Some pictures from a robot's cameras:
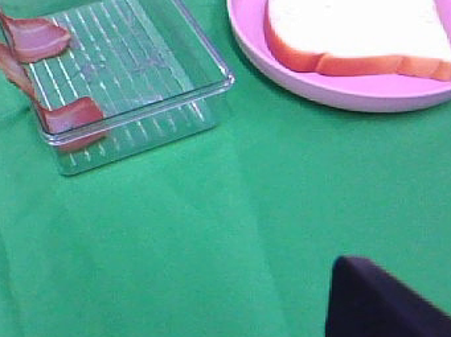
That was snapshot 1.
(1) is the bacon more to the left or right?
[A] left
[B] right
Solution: [A] left
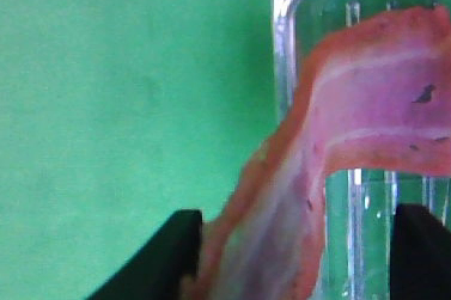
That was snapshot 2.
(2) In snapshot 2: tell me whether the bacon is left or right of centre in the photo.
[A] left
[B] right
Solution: [B] right
